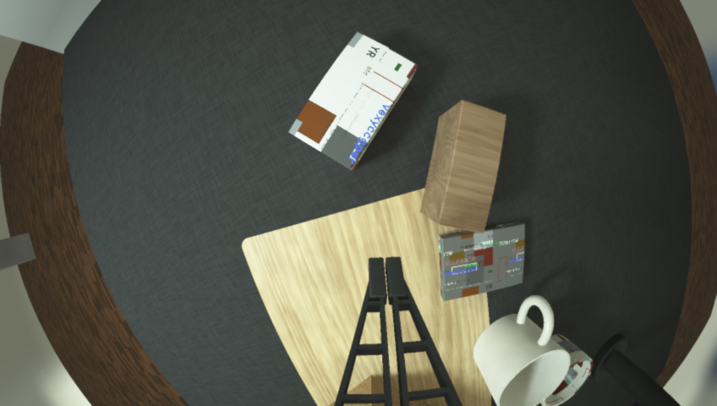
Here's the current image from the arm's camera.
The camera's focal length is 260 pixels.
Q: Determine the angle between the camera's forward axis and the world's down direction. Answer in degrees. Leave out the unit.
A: 7
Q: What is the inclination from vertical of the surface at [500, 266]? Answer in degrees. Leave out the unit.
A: 90
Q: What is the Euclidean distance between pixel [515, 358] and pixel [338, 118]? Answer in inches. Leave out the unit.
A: 10.1
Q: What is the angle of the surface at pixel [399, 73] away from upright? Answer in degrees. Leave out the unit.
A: 90
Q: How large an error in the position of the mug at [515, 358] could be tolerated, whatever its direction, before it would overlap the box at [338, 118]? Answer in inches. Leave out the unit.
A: 8.2
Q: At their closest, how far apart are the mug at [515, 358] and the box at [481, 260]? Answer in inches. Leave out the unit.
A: 0.7
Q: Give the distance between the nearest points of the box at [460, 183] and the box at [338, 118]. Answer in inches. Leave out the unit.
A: 1.5
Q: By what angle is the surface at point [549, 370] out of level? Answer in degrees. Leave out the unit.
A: 89
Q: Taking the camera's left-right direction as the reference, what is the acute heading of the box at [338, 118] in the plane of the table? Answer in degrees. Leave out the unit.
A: 58
